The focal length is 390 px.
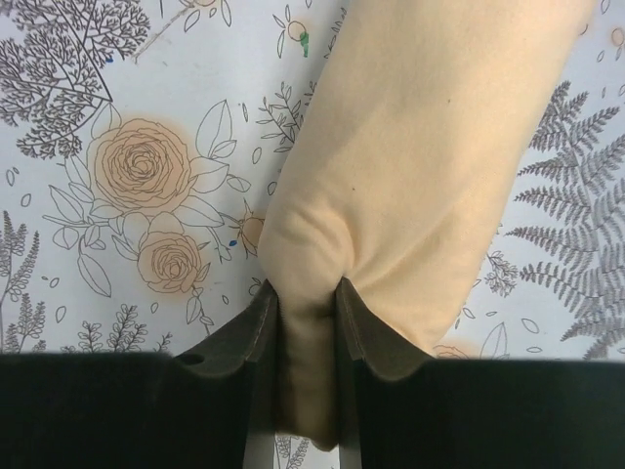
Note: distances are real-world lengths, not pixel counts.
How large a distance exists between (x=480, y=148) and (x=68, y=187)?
0.16 m

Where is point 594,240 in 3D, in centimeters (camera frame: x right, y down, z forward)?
(15.1, 0.1, 20.3)

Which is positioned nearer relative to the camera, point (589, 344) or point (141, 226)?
point (141, 226)

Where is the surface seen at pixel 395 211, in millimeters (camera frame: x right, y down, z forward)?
(28, -9, 131)

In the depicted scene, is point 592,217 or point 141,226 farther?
point 592,217

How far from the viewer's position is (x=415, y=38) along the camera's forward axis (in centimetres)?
12.6

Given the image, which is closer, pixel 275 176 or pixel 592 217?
pixel 275 176

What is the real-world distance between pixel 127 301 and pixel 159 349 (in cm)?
2.5

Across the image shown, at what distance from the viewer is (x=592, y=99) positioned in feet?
0.65

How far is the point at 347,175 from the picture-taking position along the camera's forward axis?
126 millimetres

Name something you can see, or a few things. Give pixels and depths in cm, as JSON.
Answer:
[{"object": "t-shirt", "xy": [430, 147], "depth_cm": 12.8}]

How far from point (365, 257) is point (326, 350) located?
3.4 centimetres

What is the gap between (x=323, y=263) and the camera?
12.5 centimetres

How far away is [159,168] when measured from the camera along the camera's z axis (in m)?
0.16

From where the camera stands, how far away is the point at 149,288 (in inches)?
6.40

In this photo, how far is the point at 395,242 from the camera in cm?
13.5

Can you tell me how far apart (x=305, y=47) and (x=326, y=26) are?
0.01 meters

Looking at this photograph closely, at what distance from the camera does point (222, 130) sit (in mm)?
164
